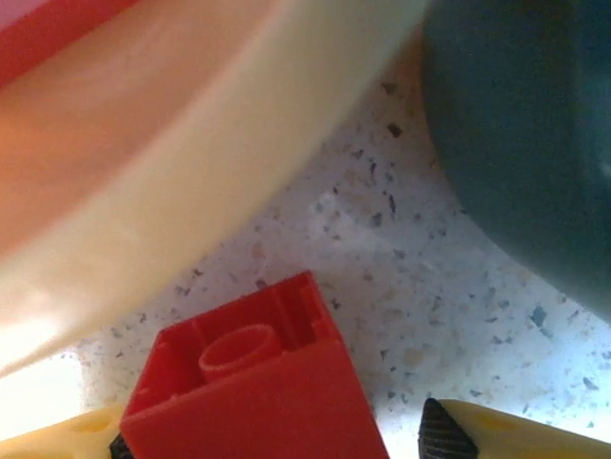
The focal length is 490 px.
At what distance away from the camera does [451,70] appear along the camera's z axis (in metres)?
0.070

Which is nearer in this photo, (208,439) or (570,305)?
(208,439)

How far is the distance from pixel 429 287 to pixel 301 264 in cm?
2.6

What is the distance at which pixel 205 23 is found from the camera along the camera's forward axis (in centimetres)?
7.8

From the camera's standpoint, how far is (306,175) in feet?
0.295

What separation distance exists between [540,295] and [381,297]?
0.108ft

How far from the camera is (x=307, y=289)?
84mm

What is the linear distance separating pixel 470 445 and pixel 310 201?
0.156 ft

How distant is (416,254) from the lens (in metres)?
0.095

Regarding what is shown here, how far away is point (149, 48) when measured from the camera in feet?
0.257

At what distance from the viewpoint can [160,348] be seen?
0.082 m

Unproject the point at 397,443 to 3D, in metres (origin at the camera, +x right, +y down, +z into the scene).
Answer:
(0.020, 0.045, 0.103)

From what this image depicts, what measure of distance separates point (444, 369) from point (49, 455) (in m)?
0.073

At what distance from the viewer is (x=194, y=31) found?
78 mm

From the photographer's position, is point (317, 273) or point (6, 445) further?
point (317, 273)

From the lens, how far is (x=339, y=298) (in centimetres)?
9.5

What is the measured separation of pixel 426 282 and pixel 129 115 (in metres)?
0.062

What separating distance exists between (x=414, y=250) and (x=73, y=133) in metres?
0.064

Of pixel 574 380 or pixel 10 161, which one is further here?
pixel 574 380

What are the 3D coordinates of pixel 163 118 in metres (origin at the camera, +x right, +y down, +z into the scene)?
(-0.023, -0.018, 0.078)

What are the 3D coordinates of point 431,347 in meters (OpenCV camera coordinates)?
(0.025, 0.024, 0.099)
